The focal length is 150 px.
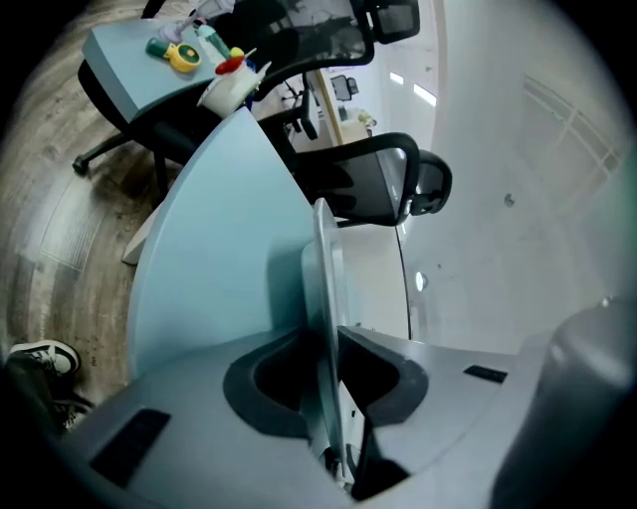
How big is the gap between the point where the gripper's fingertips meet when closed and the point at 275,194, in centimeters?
11.4

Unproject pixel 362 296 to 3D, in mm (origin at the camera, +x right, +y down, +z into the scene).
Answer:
(220, 232, 753)

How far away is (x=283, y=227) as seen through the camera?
126 millimetres

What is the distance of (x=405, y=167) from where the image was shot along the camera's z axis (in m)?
0.396

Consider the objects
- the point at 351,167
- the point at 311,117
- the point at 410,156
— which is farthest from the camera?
the point at 351,167

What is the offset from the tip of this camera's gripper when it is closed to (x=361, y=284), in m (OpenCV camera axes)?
(0.211, 0.119, 0.666)

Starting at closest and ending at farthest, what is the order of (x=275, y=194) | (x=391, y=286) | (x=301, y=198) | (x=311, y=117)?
(x=275, y=194), (x=301, y=198), (x=311, y=117), (x=391, y=286)

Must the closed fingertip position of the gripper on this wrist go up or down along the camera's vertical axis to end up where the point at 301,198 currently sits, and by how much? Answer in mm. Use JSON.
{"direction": "up", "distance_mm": 109}

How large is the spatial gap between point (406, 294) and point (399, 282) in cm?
7.0

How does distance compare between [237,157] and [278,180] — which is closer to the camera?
[237,157]

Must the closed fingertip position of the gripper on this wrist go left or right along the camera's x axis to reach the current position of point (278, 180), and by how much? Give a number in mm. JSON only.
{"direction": "left", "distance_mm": 46}

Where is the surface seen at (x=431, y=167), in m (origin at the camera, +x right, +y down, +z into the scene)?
(0.381, -0.294, 0.408)

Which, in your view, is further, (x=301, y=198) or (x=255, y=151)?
(x=301, y=198)

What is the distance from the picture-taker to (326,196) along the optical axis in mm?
662

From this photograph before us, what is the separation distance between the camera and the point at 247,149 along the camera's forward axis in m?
0.081

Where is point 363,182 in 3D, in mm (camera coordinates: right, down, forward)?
(164, -268, 530)

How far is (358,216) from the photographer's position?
2.625ft

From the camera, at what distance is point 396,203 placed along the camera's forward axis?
58.2cm

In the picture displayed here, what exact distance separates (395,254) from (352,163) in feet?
1.770

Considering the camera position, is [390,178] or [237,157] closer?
[237,157]

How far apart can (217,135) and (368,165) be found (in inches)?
18.70

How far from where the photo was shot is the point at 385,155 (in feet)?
1.242

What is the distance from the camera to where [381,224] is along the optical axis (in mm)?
783

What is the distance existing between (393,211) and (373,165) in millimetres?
290

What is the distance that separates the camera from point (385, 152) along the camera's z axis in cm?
36.8

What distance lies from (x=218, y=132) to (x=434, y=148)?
9.766 feet

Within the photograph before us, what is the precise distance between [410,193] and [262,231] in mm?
554
